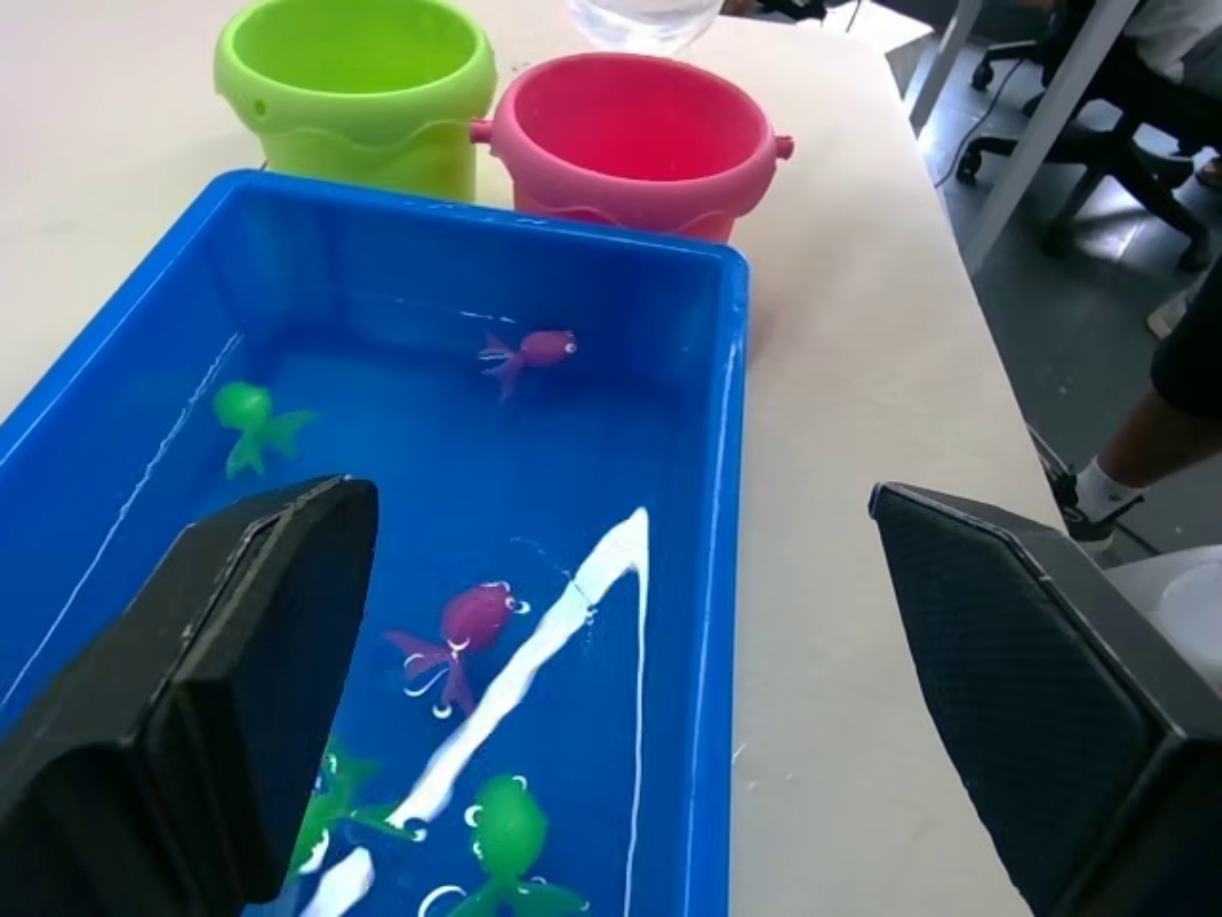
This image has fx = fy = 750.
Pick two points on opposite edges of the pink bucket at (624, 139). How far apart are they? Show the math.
Physical size ≈ 11.5 cm
Edge pixels: (492, 119), (775, 163)
Size in the image = √((775 - 492)² + (163 - 119)²) = 286 px
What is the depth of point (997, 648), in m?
0.073
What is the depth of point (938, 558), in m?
0.084
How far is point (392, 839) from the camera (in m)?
0.196
